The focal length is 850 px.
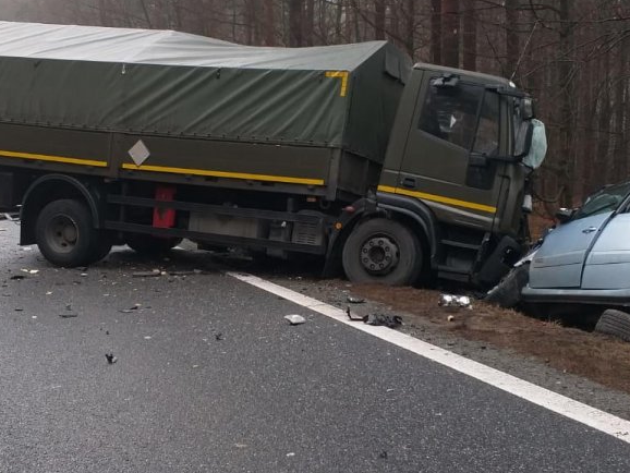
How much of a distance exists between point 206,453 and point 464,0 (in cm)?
1470

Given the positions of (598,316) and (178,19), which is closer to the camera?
(598,316)

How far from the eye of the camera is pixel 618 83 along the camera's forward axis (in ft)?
53.1

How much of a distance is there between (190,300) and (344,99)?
112 inches

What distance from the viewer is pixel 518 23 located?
17.7 metres

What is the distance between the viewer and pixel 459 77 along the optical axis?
9169 millimetres

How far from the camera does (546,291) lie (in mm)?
8141

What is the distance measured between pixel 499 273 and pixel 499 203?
843mm

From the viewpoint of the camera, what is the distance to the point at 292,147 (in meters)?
9.81

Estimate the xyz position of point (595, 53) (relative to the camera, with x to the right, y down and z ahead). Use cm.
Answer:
(393, -256, 1208)

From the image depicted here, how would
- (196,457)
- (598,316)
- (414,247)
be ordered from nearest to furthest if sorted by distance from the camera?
1. (196,457)
2. (598,316)
3. (414,247)

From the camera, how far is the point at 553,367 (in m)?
6.17

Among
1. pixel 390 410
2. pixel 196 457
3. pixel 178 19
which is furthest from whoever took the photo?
pixel 178 19

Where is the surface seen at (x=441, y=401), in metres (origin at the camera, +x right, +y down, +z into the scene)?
(0.79, 1.03, 5.31)

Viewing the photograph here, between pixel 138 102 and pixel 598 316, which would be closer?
pixel 598 316

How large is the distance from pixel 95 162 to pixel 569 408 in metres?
7.25

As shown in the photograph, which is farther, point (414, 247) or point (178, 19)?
point (178, 19)

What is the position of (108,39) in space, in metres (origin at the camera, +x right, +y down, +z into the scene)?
(-2.79, -2.65, 11.32)

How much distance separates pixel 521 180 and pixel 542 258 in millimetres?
1221

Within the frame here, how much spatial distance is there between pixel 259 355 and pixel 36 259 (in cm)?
654

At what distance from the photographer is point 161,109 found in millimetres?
10421

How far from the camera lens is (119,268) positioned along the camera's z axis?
11.2m

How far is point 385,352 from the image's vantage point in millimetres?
6563
